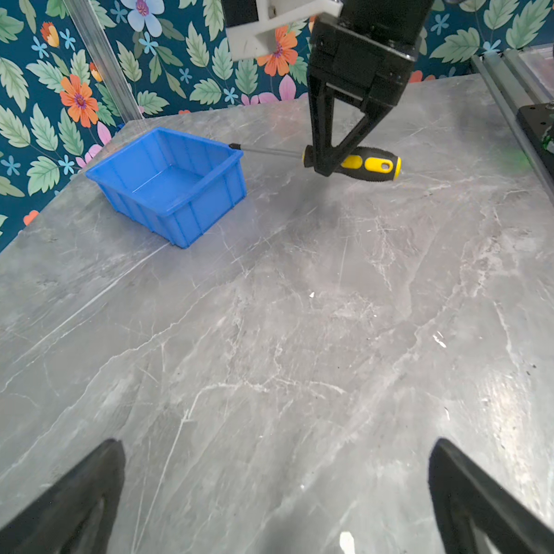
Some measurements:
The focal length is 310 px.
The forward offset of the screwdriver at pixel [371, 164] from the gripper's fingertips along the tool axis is 212 millimeters.
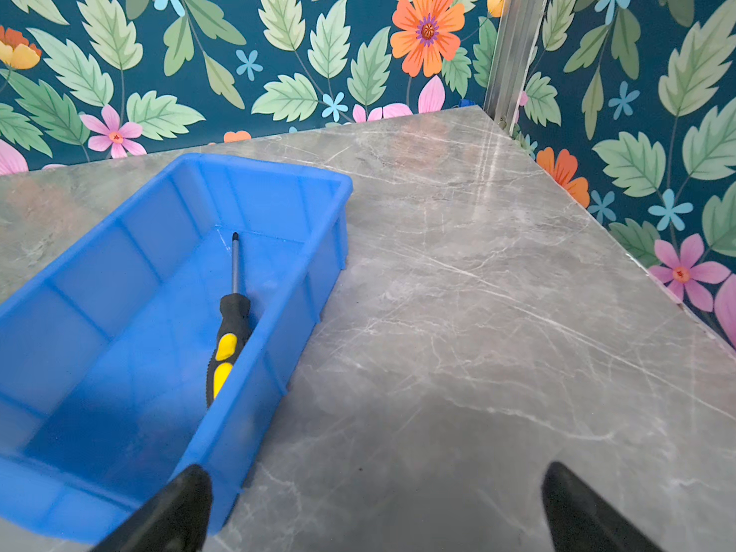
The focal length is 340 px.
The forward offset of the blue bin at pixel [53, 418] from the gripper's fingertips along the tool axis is 73 millimeters.
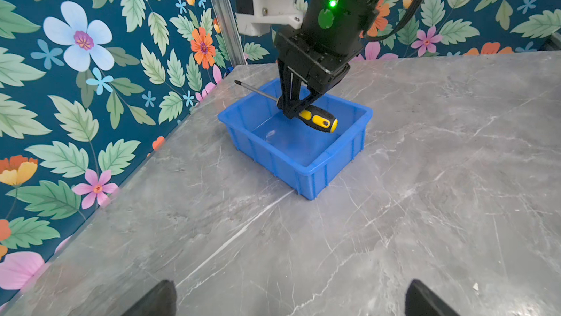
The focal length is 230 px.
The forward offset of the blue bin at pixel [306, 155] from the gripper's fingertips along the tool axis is 272 millimeters.
